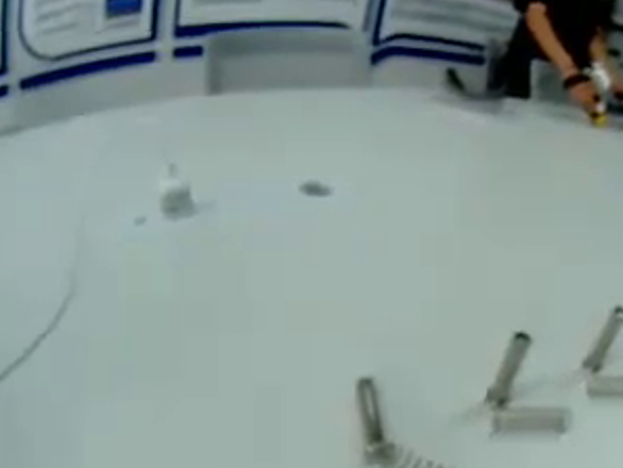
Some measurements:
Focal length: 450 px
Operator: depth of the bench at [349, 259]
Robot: 0.410 m
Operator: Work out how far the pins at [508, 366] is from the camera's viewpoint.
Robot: 0.243 m
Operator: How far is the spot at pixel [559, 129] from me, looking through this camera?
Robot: 0.996 m
